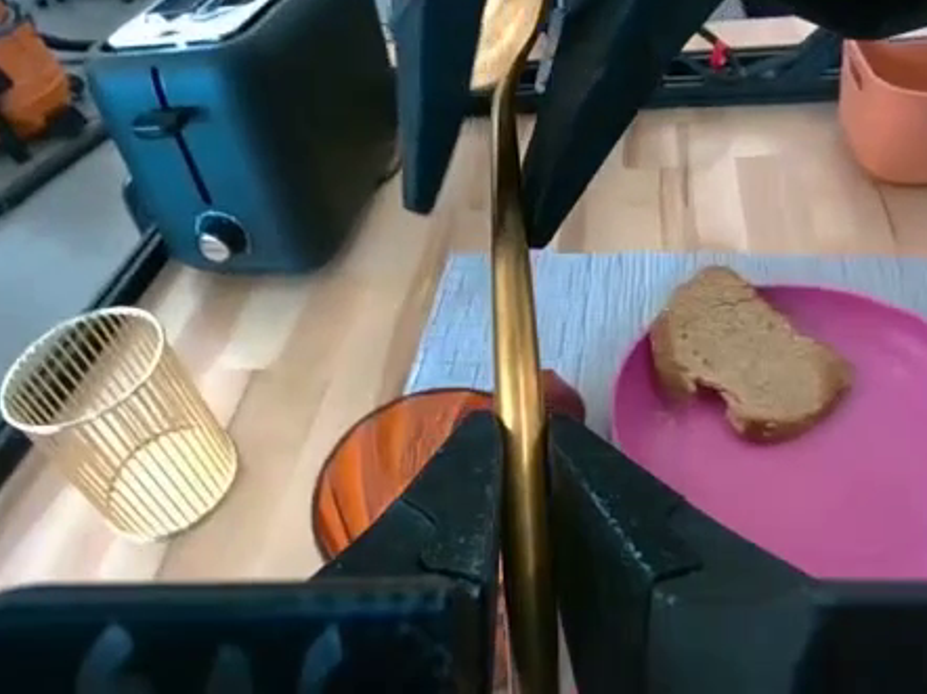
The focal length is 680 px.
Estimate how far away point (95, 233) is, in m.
2.143
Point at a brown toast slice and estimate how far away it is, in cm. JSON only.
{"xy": [730, 349], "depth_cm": 36.7}
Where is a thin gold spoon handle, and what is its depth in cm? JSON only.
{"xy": [529, 592], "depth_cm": 8.5}
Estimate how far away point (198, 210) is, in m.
0.465
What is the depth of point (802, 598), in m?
0.036
